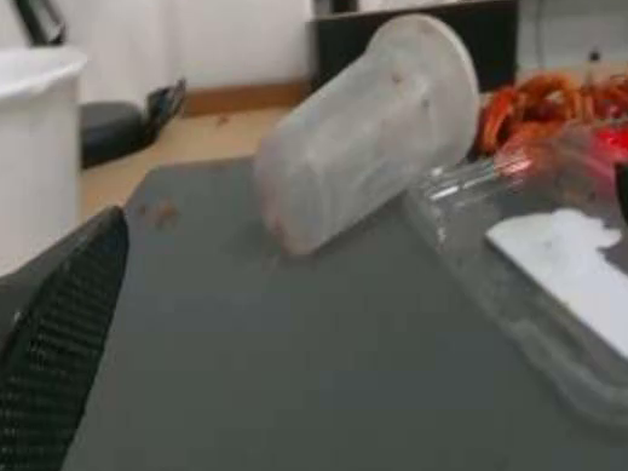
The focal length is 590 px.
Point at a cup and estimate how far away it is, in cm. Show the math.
Pixel: (369, 142)
Edges: (259, 193), (472, 62)
Span in the image = √((472 - 259)² + (193 - 62)²) = 250 px
Physical span ≈ 15.7 cm
Distance = focal length · physical span / span in the image = 590 · 15.7 / 250 = 37.1 cm
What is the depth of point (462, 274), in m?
0.293
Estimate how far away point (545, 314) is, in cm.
25.6
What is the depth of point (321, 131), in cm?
32.9
